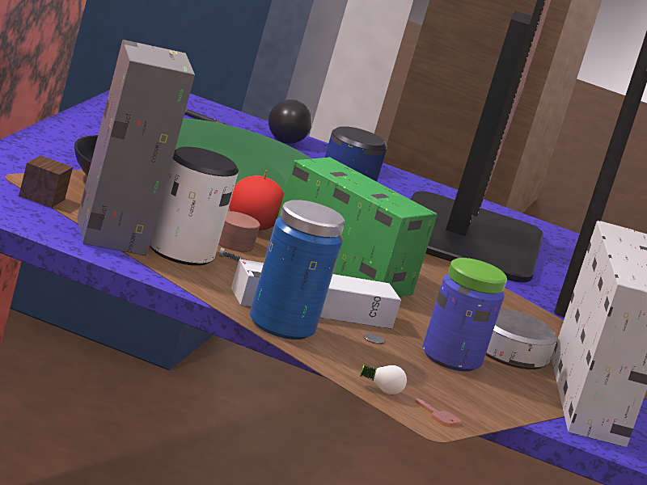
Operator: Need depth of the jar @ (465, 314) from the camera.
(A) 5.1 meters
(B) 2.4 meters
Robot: (B) 2.4 meters
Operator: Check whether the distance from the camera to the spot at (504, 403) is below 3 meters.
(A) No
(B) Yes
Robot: (B) Yes
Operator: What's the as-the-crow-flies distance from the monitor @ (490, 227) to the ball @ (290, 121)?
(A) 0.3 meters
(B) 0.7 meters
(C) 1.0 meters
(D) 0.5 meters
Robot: (A) 0.3 meters
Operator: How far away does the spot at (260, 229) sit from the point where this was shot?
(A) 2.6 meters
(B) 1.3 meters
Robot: (A) 2.6 meters
